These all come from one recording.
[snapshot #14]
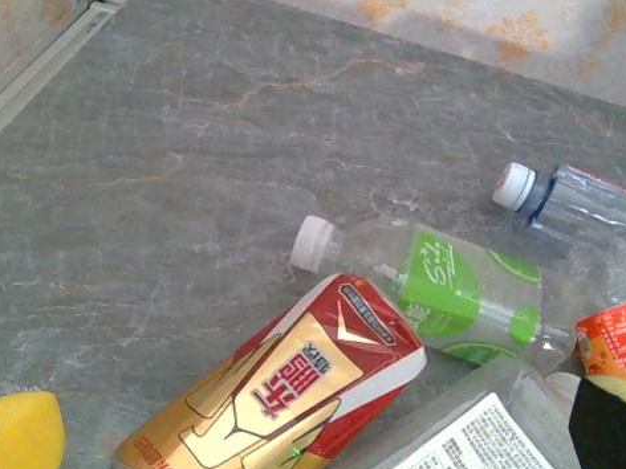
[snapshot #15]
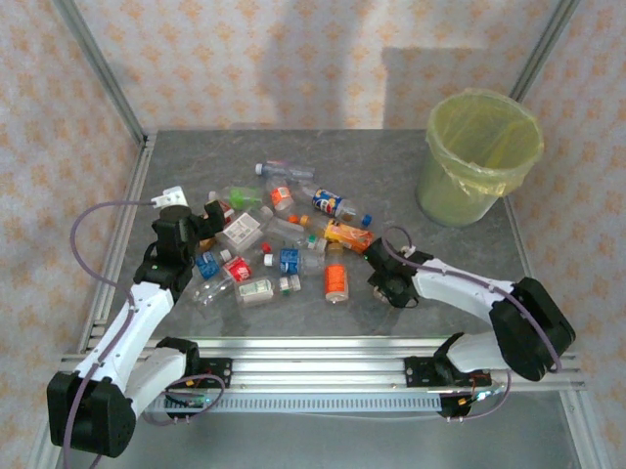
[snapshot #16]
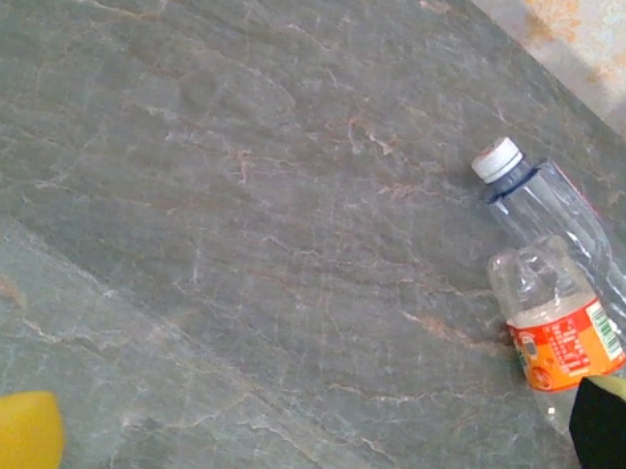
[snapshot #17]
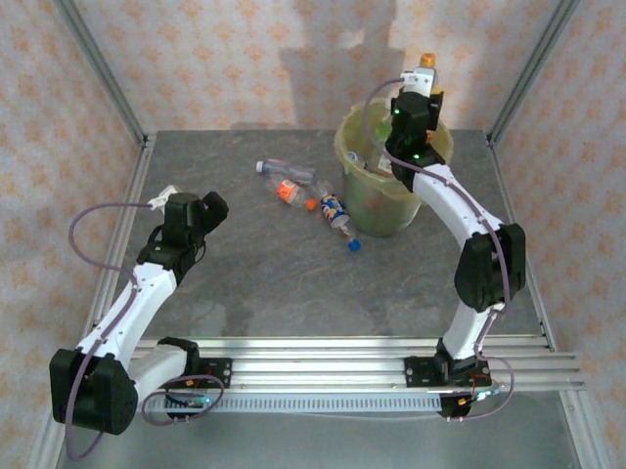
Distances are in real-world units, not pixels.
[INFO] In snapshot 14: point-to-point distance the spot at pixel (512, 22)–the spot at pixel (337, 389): 41 cm
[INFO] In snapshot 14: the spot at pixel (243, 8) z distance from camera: 50 cm
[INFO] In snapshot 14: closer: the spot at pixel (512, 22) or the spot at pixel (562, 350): the spot at pixel (562, 350)
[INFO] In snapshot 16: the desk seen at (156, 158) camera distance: 28 cm
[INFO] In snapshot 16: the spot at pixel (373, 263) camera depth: 33 cm
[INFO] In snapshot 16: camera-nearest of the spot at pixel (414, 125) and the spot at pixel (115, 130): the spot at pixel (115, 130)
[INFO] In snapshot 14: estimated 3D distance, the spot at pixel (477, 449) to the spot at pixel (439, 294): 8 cm
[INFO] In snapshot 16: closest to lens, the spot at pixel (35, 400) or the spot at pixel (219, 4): the spot at pixel (35, 400)
